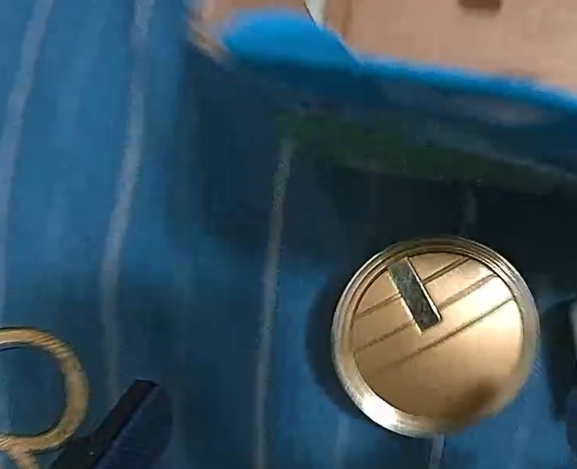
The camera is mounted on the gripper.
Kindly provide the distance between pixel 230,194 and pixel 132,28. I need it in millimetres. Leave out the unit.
79
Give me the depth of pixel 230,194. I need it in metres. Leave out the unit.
0.167
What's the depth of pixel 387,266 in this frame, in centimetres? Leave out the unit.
14.5
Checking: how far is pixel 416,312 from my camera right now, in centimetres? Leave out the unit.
14.3
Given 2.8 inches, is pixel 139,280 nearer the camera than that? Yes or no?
No
